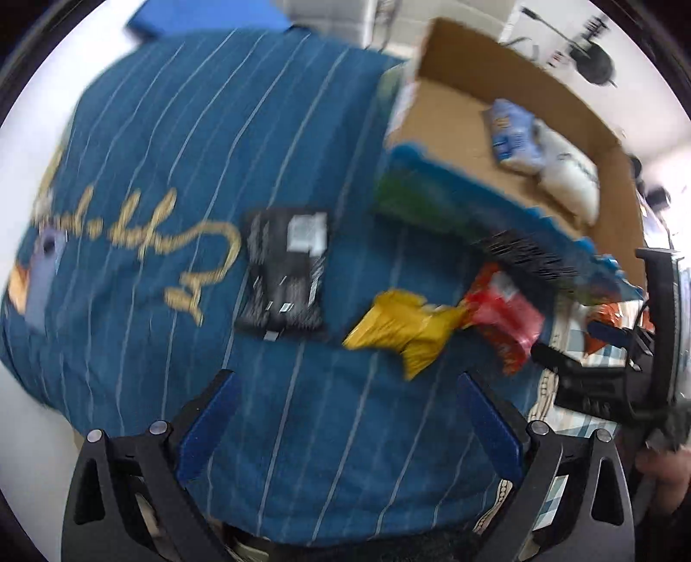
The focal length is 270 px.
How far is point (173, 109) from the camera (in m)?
0.233
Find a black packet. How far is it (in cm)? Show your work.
Location: (283, 270)
Edge pixels: (279, 337), (285, 207)
Apparent size = √((285 − 279)² + (337 − 207)²) = 130 px
Physical size ≈ 11.9 cm
Depth = focal length × physical size ÷ apparent size = 270 × 11.9 ÷ 130 = 24.7 cm
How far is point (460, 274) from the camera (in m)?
0.254
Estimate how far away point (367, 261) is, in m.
0.248
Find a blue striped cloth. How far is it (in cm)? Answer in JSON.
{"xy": [173, 130], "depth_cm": 23.4}
